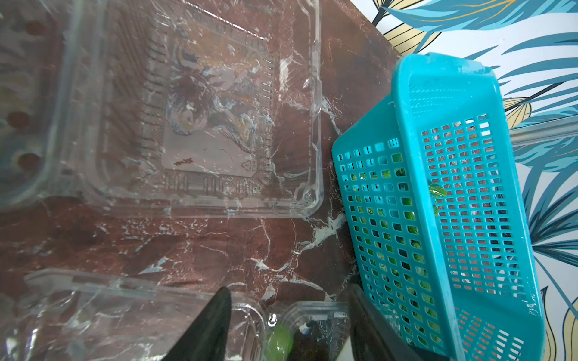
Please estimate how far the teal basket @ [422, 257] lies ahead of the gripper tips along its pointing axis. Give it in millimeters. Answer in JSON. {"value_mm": 50}
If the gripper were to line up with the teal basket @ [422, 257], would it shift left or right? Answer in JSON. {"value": "right"}
